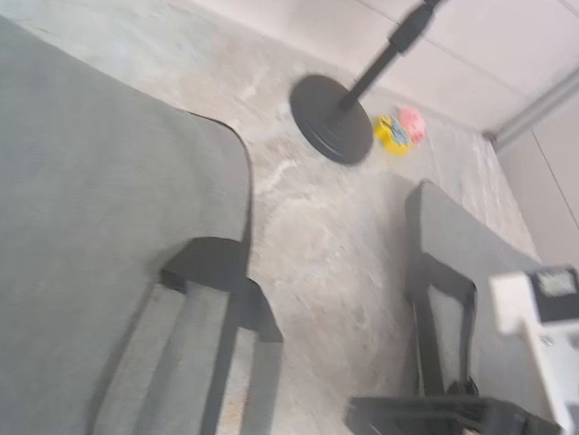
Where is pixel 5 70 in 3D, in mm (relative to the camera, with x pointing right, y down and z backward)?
(-181, -86, -295)

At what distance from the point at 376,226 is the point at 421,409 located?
0.263 metres

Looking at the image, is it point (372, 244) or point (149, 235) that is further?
point (372, 244)

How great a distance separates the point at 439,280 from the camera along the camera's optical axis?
427 millimetres

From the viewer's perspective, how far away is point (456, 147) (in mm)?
687

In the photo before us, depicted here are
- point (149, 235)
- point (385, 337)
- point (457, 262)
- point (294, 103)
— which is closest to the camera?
point (149, 235)

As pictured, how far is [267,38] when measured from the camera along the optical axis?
0.550 meters

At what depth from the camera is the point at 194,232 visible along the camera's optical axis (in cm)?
31.1

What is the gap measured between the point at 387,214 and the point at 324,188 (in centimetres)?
8.7

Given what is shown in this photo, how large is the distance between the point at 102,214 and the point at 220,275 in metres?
0.082

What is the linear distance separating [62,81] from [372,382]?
1.044 feet

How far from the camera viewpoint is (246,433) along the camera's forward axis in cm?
29.5

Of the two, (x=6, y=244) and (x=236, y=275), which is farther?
(x=236, y=275)

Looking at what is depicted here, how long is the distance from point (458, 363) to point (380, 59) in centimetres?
28.1

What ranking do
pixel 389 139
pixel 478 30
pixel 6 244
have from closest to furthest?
pixel 6 244
pixel 389 139
pixel 478 30

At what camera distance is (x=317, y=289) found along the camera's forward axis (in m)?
0.395

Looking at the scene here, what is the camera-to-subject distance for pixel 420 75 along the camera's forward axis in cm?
67.2

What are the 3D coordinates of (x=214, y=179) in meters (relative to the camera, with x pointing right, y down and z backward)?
(-0.057, -0.025, -0.345)

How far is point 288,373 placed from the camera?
336mm

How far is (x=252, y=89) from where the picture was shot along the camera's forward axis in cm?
48.6

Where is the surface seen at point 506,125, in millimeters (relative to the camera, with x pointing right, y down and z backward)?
(377, -146, -799)

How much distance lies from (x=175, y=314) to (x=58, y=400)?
7.7 cm

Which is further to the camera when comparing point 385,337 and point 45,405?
point 385,337
